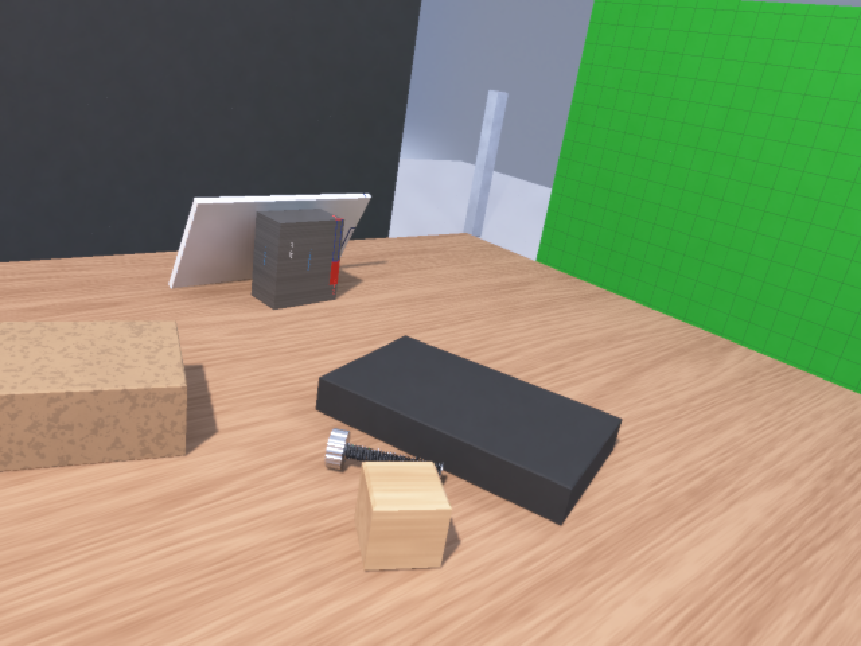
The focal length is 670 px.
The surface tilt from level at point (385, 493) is 0°.
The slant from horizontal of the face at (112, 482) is 0°.
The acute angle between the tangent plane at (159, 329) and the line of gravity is 90°.
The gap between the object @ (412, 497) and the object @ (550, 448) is 4 cm.
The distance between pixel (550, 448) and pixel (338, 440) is 11 cm.
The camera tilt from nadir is 69°.
